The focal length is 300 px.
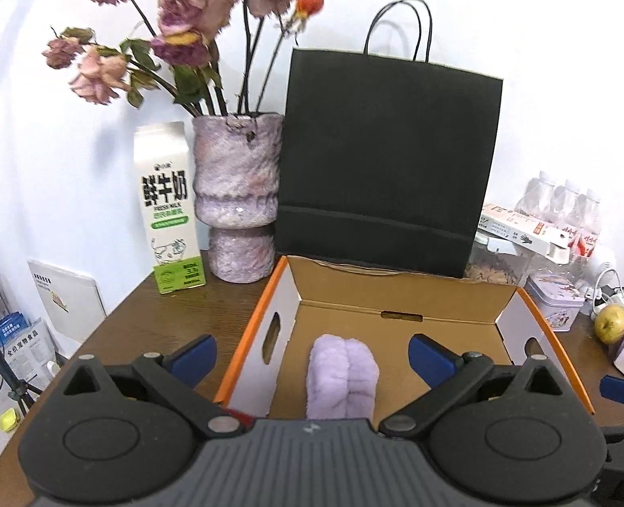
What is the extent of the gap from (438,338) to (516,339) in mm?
108

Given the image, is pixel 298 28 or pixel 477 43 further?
pixel 477 43

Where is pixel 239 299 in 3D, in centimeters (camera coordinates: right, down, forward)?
(-9.9, 6.3, 39.9)

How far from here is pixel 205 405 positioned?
0.065 metres

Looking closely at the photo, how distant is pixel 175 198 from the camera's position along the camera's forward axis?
1.143 feet

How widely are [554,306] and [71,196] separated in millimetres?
997

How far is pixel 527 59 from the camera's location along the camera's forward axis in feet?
0.993

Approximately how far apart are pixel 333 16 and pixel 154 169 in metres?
0.331

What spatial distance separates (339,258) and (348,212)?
0.205ft

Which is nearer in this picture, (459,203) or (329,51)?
(329,51)

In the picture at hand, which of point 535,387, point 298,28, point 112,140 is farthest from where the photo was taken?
point 112,140

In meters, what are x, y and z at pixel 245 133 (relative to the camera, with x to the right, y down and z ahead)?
(-0.077, -0.141, 0.327)

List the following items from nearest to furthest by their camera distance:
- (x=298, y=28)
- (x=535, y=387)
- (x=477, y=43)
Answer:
1. (x=535, y=387)
2. (x=298, y=28)
3. (x=477, y=43)

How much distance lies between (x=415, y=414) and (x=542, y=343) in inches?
12.48

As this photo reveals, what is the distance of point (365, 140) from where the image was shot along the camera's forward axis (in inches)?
12.64

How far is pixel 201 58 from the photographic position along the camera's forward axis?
0.792 feet

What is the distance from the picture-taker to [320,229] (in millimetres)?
375

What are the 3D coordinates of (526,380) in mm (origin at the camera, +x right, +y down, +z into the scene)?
(65, 38, 68)

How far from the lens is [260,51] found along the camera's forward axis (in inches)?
14.91

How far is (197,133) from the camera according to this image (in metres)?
0.339

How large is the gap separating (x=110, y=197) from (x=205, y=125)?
0.377 meters

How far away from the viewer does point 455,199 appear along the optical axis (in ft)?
1.055
